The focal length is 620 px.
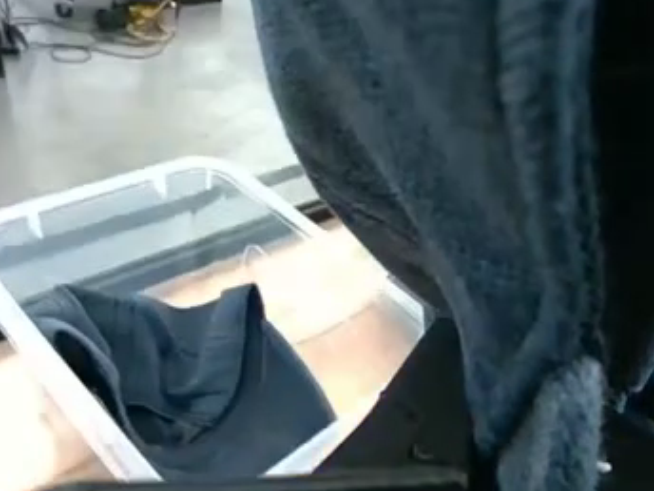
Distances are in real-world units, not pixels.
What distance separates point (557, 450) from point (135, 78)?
10.591ft

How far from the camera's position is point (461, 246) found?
0.253 feet

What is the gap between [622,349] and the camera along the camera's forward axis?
0.07 meters

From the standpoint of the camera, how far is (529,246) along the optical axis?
0.07 m

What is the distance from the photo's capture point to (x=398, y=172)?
83 millimetres

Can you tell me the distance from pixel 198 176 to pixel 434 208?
1.375 feet

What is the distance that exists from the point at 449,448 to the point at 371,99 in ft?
0.15

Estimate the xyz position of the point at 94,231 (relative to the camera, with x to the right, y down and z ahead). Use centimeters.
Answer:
(-15.9, -1.0, 45.9)

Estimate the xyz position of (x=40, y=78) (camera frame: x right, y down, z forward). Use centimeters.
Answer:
(-124.2, -73.6, 293.1)

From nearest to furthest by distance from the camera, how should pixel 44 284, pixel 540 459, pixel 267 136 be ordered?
pixel 540 459, pixel 44 284, pixel 267 136

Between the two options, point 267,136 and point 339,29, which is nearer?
point 339,29

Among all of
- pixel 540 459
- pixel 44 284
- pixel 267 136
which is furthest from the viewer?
pixel 267 136

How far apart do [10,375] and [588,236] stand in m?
0.53

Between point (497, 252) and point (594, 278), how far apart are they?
0.039ft

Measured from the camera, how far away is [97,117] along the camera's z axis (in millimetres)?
2721

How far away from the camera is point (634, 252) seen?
0.07 metres

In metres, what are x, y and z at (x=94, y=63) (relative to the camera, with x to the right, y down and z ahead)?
(-1.087, -0.866, 3.122)

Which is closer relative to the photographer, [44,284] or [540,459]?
[540,459]

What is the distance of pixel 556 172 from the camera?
6.6 centimetres

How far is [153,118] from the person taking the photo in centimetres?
276.0

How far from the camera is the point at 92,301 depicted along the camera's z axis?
1.579ft

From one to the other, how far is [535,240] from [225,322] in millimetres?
434
